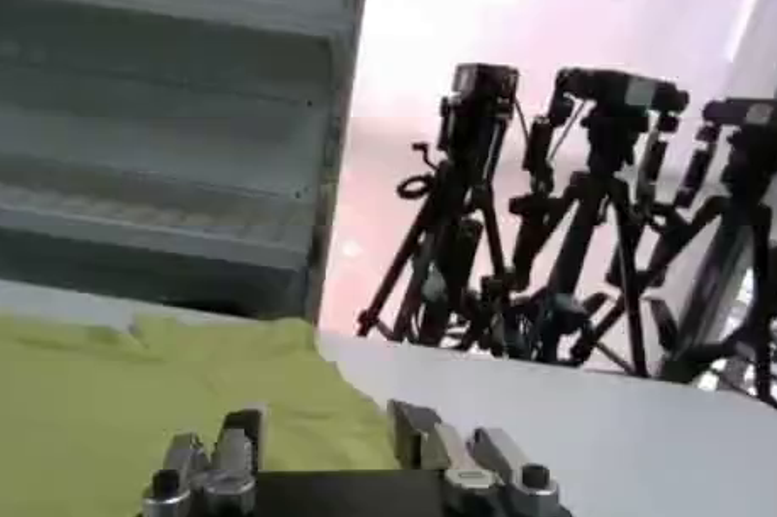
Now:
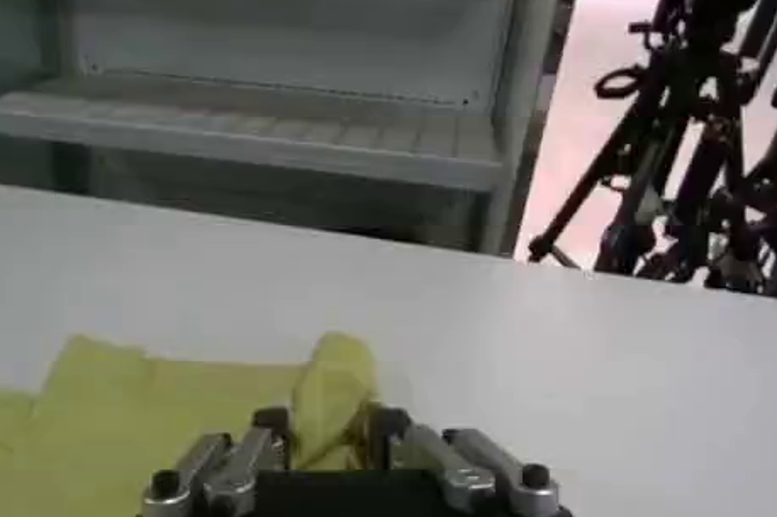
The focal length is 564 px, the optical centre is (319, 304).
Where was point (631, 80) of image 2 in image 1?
[423, 185]
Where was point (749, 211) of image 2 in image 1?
[510, 291]
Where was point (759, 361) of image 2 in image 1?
[391, 385]
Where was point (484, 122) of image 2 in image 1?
[310, 213]
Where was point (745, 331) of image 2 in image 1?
[396, 367]
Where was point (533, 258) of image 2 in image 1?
[362, 331]
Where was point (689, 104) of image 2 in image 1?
[456, 207]
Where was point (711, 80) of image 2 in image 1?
[470, 190]
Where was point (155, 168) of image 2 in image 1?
[13, 242]
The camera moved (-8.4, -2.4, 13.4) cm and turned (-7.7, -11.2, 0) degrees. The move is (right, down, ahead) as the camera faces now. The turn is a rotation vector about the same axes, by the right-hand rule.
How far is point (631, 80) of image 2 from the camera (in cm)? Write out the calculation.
Same point in image 1: (423, 185)
Lens distortion: small
Corrected for the turn = (423, 185) rotated by (7.7, 11.2, 0) degrees = (550, 93)
Parallax in x = 550 - 631 = -81 px
Pixels from centre = 550 - 319 = 231 px
Depth = (focal length * move right - pixels from centre * move ahead) / parallax = (564 * (-8.4) - 231 * 13.4) / (-81) = (-4737.6 - 3095.4) / (-81) = -7833 / (-81) = 96.7 cm
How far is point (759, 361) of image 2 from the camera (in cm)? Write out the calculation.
Same point in image 1: (391, 385)
Lens distortion: small
Corrected for the turn = (391, 385) rotated by (7.7, 11.2, 0) degrees = (506, 310)
Parallax in x = 506 - 759 = -253 px
Pixels from centre = 506 - 319 = 187 px
Depth = (focal length * move right - pixels from centre * move ahead) / parallax = (564 * (-8.4) - 187 * 13.4) / (-253) = (-4737.6 - 2505.8) / (-253) = -7243.4 / (-253) = 28.6 cm
